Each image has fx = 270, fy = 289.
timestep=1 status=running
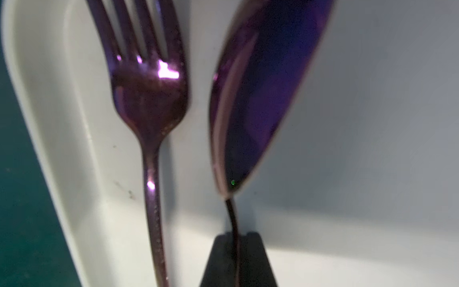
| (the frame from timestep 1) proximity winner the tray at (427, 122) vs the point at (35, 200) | tray at (427, 122) |
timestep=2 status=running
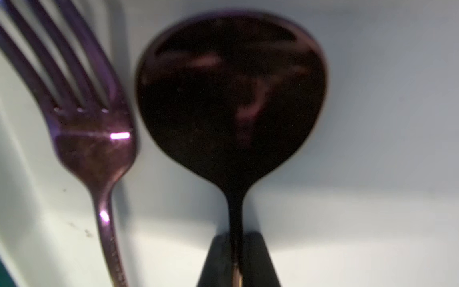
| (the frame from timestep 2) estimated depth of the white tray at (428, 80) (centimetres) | 7 |
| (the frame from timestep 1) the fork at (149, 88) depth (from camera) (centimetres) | 7 |
